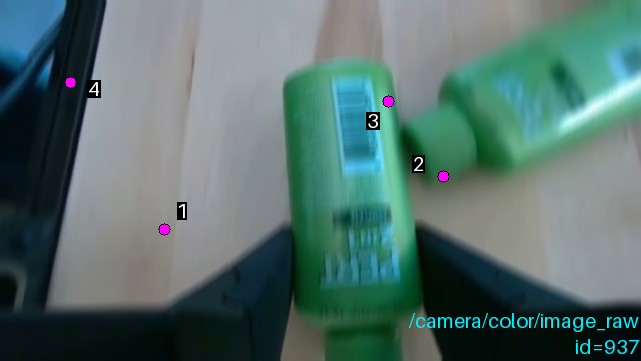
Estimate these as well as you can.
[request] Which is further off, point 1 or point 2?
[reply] Point 1, I'd say.
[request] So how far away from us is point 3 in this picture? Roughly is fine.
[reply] About 10 centimeters.
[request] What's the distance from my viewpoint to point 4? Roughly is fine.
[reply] Maybe 14 centimeters.
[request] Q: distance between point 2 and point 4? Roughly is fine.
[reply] Roughly 16 centimeters in a straight line.
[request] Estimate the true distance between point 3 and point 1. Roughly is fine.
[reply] Just about 9 centimeters.
